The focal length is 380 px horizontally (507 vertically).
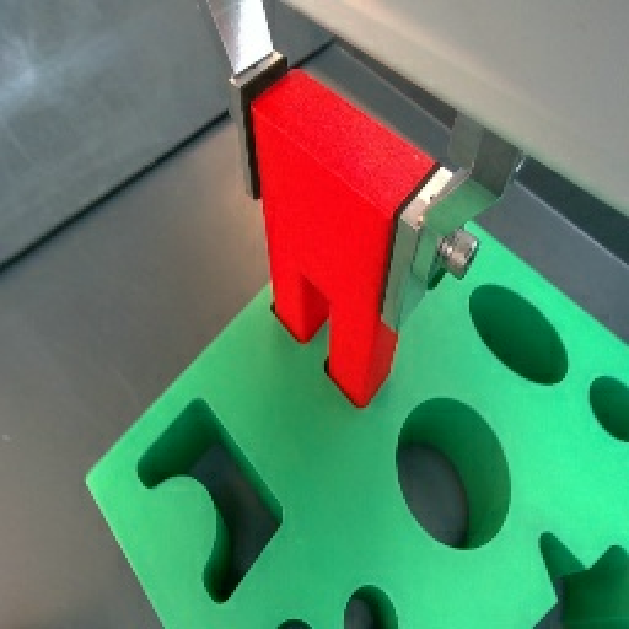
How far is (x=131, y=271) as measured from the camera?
277 millimetres

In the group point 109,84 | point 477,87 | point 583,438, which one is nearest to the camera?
point 477,87

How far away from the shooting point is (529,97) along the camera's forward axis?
0.213 ft

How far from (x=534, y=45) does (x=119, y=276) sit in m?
0.28

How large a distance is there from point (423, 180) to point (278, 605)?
0.13m

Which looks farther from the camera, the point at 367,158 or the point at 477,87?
the point at 367,158

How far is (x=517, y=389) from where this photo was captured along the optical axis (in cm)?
19.5

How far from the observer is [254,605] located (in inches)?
6.04

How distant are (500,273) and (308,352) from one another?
12.1 centimetres

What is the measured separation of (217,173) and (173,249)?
6.8 centimetres

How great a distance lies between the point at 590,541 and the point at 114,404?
255mm

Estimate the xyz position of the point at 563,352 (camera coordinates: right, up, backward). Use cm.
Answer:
(13.9, -1.6, -20.6)

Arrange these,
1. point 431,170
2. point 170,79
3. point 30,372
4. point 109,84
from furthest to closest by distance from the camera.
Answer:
point 170,79 → point 109,84 → point 30,372 → point 431,170

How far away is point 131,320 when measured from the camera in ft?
0.85

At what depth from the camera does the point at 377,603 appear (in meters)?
0.17

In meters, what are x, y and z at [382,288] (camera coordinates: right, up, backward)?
(0.025, 0.006, -0.130)

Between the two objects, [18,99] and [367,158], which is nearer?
[367,158]

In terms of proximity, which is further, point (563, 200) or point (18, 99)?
point (563, 200)

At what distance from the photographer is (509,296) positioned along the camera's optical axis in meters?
0.22

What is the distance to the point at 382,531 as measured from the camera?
0.17 metres

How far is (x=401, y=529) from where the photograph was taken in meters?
0.17

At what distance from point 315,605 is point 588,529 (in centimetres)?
12.3

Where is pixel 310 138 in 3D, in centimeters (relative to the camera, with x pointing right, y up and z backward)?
(0.1, 4.2, -12.1)
